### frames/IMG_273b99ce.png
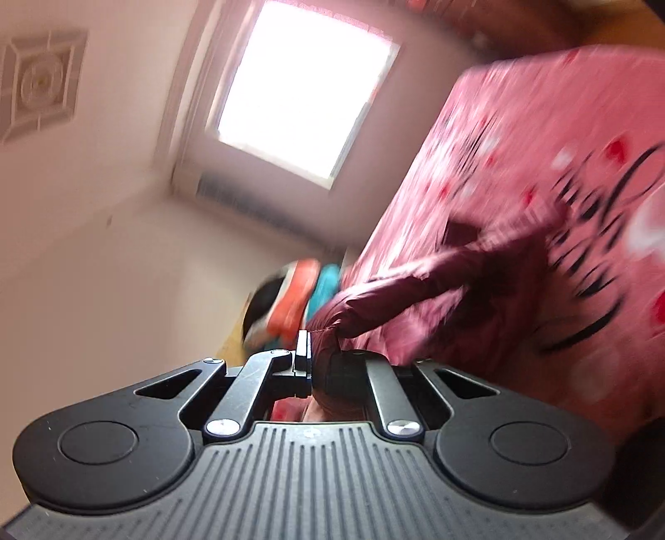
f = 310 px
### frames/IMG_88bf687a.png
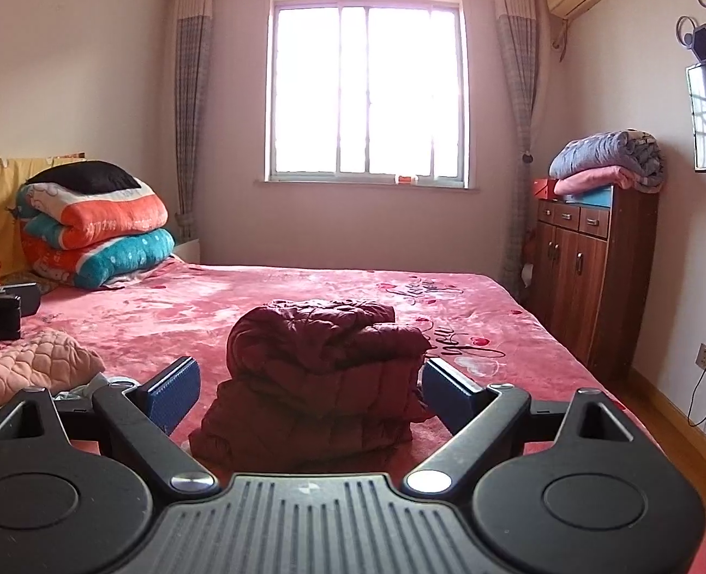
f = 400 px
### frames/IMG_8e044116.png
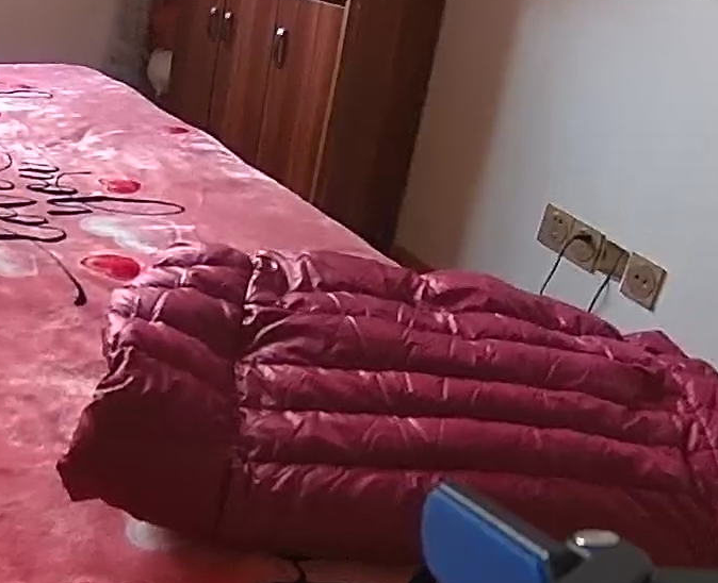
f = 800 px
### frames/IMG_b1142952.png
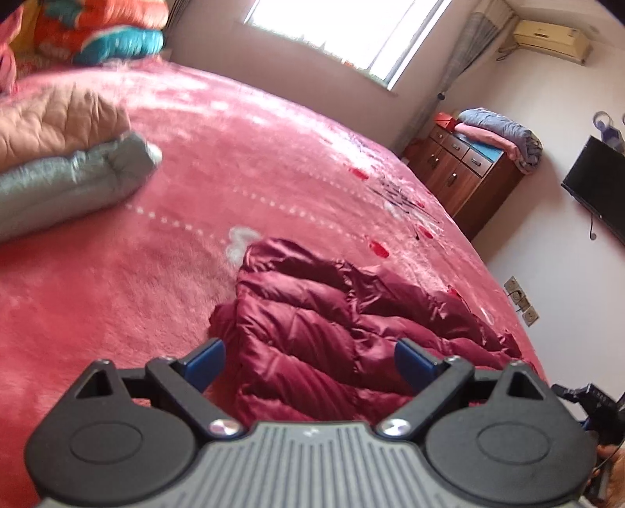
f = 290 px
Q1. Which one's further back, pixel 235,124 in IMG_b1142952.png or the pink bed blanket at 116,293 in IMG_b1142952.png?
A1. Pixel 235,124 in IMG_b1142952.png

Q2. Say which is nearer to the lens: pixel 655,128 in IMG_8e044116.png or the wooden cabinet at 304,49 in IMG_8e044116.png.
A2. Pixel 655,128 in IMG_8e044116.png

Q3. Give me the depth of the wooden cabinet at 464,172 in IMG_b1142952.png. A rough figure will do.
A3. 1.7 m

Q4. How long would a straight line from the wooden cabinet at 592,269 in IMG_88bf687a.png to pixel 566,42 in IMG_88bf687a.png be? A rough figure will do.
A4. 1.5 m

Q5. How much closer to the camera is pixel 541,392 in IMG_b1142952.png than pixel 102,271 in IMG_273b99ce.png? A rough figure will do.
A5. 1.8 m

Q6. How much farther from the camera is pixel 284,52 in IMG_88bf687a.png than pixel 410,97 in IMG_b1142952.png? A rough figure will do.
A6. 0.4 m

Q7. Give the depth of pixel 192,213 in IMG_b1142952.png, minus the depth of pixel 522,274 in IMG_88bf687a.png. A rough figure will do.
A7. -1.9 m

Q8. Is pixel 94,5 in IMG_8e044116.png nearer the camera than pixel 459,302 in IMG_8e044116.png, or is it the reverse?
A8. Pixel 459,302 in IMG_8e044116.png

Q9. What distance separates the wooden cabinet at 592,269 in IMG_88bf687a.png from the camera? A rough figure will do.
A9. 1.6 m

